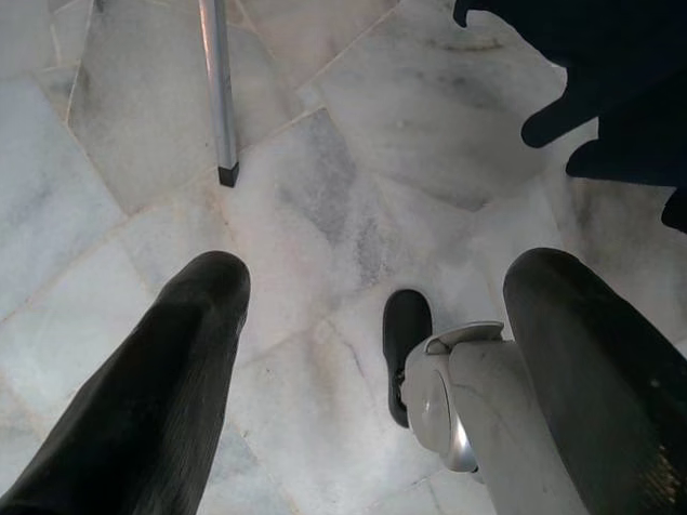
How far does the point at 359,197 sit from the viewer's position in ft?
2.046

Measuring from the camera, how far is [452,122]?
24.57 inches

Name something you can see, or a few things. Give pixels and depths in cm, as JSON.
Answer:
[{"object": "floor", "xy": [321, 137], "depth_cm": 62.3}]

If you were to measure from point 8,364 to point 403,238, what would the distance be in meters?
0.604

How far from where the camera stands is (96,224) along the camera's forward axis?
62.5 centimetres

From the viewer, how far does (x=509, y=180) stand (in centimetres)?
62.4

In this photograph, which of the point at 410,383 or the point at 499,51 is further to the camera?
the point at 499,51

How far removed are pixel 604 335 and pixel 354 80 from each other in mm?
615

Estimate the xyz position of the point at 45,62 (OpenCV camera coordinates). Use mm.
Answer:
(-431, -283, 624)

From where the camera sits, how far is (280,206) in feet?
2.046

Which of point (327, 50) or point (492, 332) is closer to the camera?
point (492, 332)

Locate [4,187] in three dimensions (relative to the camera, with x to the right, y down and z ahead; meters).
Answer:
(-0.492, -0.102, 0.627)

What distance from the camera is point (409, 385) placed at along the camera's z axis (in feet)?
1.282

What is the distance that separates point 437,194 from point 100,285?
0.506 metres

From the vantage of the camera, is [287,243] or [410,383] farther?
[287,243]

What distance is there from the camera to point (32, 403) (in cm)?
62.9

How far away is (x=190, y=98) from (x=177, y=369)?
0.637 m

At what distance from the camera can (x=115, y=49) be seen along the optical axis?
622 mm
